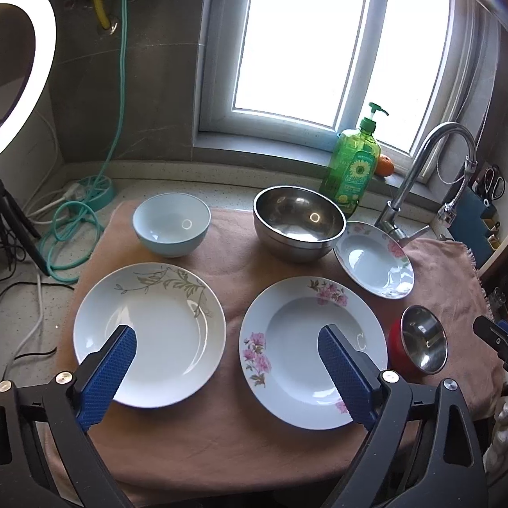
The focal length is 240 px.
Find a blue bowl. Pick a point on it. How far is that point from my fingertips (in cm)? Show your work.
Where the fingertips would meet: pixel (227, 322), depth ~ 13.1 cm
Blue bowl: pixel (171, 224), depth ~ 35.4 cm
Ahead = object depth - fingertip depth = 35.4 - 13.1 = 22.3 cm
Right of the fingertips ~ -8.4 cm
Down from the fingertips ~ -8.8 cm
Straight-line distance = sqrt(ahead**2 + right**2 + down**2) = sqrt(22.3**2 + (-8.4)**2 + (-8.8)**2) = 25.4 cm
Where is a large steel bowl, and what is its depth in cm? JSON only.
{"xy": [298, 222], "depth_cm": 38.2}
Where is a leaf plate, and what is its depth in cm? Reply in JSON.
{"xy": [149, 333], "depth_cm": 26.9}
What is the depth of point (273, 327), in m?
0.280
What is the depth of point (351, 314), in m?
0.294
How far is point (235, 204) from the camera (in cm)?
50.6
